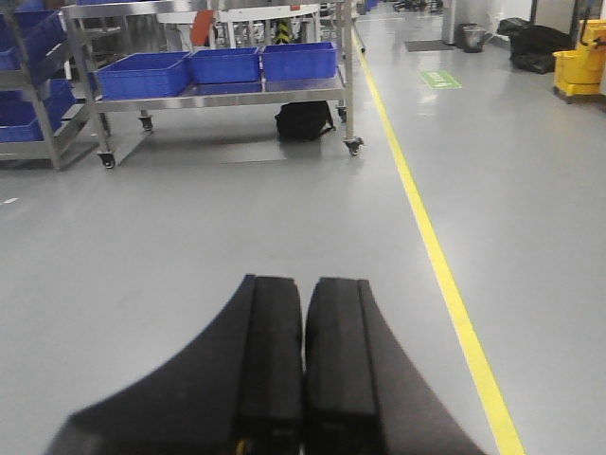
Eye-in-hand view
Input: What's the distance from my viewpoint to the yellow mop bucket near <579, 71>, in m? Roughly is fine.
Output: Roughly 3.19 m
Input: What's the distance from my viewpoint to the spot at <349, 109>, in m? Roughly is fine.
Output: Roughly 2.55 m
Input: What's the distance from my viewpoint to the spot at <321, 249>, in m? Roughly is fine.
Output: Roughly 1.80 m
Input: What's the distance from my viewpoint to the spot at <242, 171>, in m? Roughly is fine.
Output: Roughly 2.55 m
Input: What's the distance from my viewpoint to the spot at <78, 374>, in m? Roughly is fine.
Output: Roughly 1.31 m
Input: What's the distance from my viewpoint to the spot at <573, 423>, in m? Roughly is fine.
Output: Roughly 1.09 m
